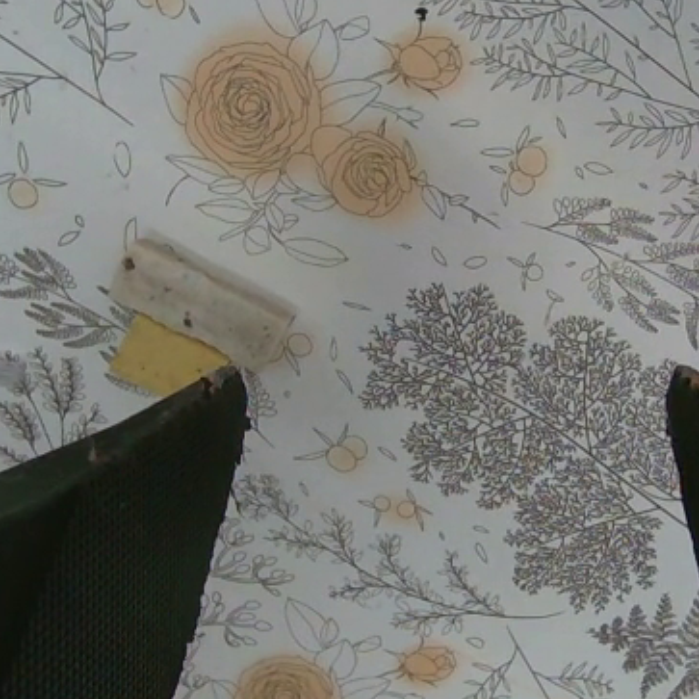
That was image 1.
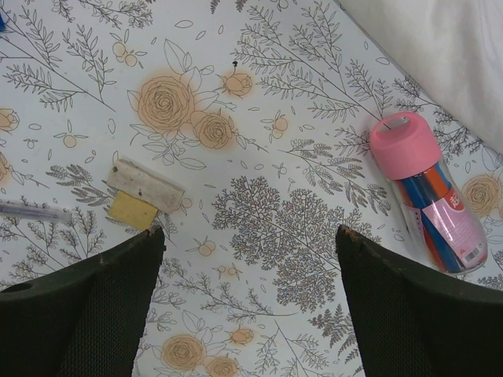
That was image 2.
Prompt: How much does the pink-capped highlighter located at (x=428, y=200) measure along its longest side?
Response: 132 mm

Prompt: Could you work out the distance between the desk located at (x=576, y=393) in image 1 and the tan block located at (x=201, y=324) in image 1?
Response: 127 mm

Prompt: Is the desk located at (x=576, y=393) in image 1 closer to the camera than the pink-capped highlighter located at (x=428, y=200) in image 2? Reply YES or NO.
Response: NO

